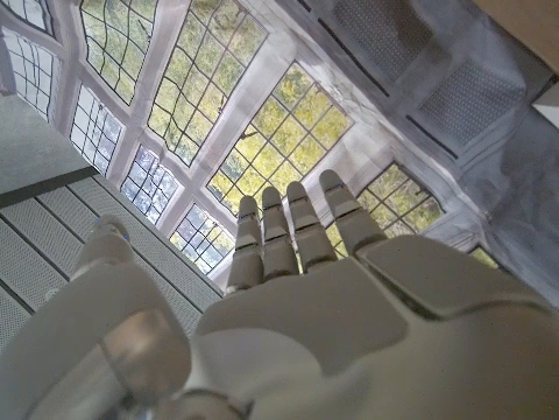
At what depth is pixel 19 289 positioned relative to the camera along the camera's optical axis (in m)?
0.999

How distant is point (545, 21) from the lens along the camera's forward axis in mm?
427

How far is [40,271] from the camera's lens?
109.4 cm

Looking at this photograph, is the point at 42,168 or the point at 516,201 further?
the point at 42,168

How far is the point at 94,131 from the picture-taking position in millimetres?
713

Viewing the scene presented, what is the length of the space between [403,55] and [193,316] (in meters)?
1.516

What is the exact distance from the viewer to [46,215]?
125.9 centimetres

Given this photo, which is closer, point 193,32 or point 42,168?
point 193,32

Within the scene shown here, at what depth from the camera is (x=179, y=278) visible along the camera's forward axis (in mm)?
1582

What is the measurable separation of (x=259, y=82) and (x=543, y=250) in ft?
2.050

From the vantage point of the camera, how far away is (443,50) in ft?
1.754

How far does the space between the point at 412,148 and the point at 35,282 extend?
5.130 feet

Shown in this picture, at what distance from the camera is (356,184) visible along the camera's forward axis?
61.3 centimetres

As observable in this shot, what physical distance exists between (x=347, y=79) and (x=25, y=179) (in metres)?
1.701

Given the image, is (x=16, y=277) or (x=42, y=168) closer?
(x=16, y=277)

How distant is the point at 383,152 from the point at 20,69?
42.73 inches

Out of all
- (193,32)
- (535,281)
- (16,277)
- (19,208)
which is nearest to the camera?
(193,32)

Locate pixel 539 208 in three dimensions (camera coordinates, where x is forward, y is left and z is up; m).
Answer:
(0.567, -0.468, 0.001)

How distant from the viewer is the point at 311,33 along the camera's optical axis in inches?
19.80

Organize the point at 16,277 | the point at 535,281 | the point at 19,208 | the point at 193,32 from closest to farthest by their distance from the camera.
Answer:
the point at 193,32
the point at 535,281
the point at 16,277
the point at 19,208

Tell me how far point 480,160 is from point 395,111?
171mm

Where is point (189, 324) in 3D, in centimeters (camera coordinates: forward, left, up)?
(148.7, 55.2, -64.1)

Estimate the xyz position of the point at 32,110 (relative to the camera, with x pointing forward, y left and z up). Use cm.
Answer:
(104.5, 115.6, 43.1)
